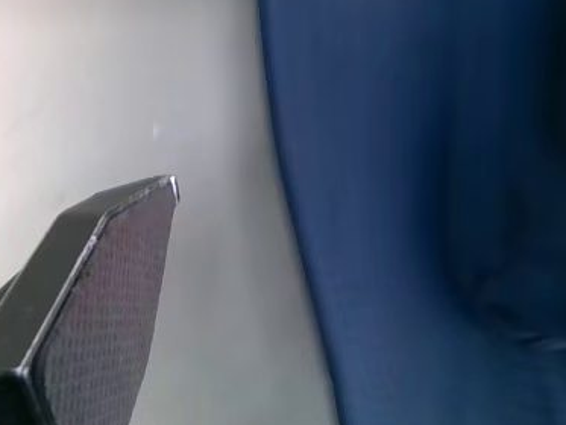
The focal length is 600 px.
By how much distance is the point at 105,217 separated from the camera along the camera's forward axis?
0.07 m

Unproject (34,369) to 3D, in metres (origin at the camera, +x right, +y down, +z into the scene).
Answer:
(-0.024, 0.015, 0.060)

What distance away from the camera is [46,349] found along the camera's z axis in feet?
0.20

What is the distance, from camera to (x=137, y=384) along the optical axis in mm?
84

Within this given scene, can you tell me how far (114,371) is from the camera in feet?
0.25

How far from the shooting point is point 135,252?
8.0 centimetres

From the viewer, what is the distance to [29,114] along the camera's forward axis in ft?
0.40

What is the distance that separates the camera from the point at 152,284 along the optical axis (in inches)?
3.51

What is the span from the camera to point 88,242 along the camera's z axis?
0.07 m

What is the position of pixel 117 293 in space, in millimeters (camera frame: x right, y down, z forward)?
(-20, 10, 75)

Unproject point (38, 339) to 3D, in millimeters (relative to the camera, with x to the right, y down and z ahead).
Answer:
(-24, 13, 62)

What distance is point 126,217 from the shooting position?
0.252 ft
